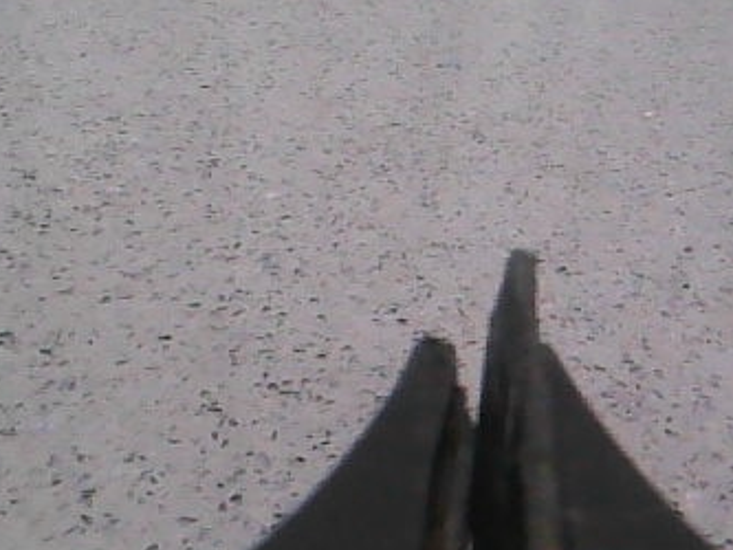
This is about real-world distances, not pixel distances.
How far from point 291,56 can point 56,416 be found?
0.209 m

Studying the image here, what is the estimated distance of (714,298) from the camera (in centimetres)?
27.8

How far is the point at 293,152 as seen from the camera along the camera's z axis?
33.7 centimetres

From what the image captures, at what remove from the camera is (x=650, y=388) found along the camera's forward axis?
0.244 metres

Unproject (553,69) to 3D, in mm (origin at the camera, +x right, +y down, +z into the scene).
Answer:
(73, -80, 412)

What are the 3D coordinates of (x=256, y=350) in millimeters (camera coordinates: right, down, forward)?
(-24, 17, 250)

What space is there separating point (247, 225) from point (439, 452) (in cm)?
21.2

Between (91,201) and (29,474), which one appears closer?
(29,474)

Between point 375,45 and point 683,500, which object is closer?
point 683,500

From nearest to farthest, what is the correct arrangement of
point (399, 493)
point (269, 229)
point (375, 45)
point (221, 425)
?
point (399, 493)
point (221, 425)
point (269, 229)
point (375, 45)

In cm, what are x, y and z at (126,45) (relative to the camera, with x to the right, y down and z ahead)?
(-8.8, -8.5, 40.6)

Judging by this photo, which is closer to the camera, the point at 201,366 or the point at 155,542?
the point at 155,542

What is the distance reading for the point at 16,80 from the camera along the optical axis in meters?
0.372

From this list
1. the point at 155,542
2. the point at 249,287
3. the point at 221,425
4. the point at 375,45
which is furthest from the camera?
the point at 375,45

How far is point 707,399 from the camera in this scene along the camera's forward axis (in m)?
0.241

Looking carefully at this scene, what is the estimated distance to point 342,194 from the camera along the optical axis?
316 mm

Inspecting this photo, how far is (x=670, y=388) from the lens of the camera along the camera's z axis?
0.244m

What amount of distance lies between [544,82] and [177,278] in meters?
0.184

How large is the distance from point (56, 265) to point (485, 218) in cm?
11.4

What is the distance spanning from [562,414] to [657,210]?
9.32 inches

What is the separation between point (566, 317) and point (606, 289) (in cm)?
2.0

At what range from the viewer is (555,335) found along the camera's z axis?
259 mm

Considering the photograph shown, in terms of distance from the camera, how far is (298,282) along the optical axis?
10.84 inches
